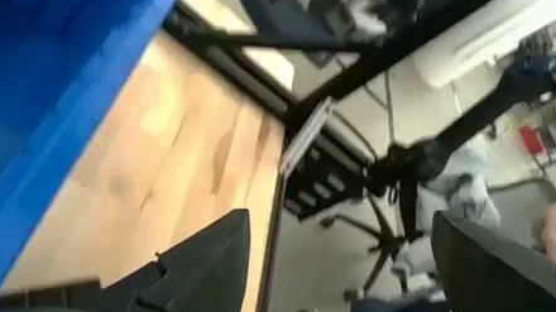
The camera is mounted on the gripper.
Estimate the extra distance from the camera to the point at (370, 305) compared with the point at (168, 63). approximately 0.596 m
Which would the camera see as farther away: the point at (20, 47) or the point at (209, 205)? the point at (209, 205)
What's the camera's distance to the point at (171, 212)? approximately 0.506 m
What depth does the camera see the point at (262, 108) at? approximately 0.720 m
